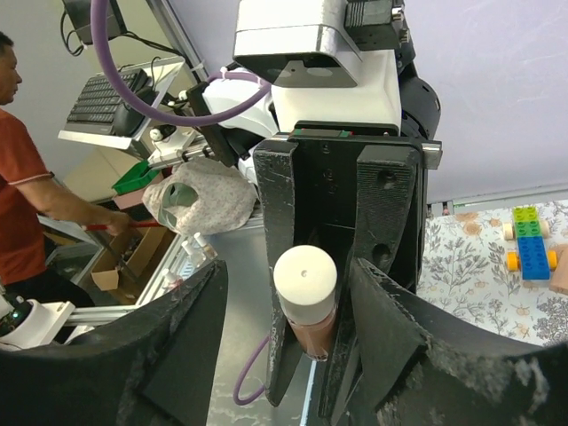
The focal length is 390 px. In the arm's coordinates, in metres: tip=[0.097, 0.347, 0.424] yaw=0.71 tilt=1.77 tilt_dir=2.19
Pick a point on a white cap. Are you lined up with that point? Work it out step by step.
White cap: at (303, 268)
Going straight down, the gripper lands at: (288, 264)
Gap right in the picture ≈ 0.007 m
Gap up in the picture ≈ -0.006 m
Picture right, in the arm's axes = (cos(yaw), sin(yaw)) = (cos(0.71), sin(0.71)) = (0.758, 0.652)
Picture up, in the arm's axes = (-sin(yaw), cos(yaw)) = (-0.652, 0.758)
Move = gap right · picture right + gap up · picture up = 0.007 · (0.758, 0.652) + (-0.006) · (-0.652, 0.758) = (0.009, 0.000) m
New position = tip + move = (0.097, 0.347) + (0.009, 0.000) = (0.106, 0.347) m
Length of the move = √(0.009² + 0.000²) = 0.009 m
Lined up (within 0.02 m)? 0.009 < 0.02, so yes
